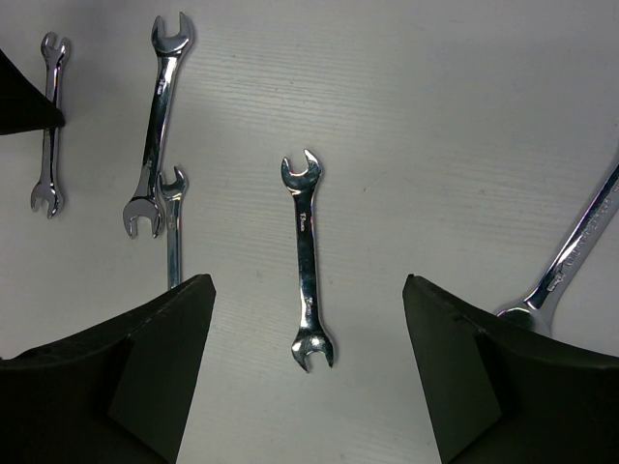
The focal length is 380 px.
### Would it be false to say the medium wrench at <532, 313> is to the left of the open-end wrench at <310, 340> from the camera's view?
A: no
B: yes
B

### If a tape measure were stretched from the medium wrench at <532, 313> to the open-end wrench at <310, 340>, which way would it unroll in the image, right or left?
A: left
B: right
A

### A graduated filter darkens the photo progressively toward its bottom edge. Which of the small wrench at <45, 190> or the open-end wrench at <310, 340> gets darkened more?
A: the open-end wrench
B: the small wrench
A

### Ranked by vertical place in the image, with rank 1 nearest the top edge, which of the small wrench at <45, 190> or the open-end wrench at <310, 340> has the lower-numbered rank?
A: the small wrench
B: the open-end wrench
A

